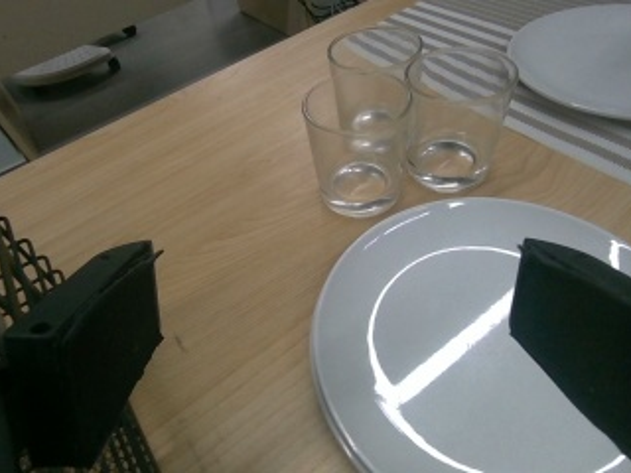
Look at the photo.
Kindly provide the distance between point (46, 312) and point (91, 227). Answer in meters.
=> Going straight from point (46, 312) to point (91, 227) covers 0.333 meters.
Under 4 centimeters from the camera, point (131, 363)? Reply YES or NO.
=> NO
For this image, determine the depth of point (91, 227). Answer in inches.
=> From the viewpoint of this photo, point (91, 227) is 14.1 inches away.
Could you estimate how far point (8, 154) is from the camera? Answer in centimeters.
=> Point (8, 154) sits 132.9 centimeters from the camera.
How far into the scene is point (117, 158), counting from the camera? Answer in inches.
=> The camera is separated from point (117, 158) by 16.5 inches.
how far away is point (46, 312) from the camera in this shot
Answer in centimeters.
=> From the viewpoint of this photo, point (46, 312) is 6.3 centimeters away.
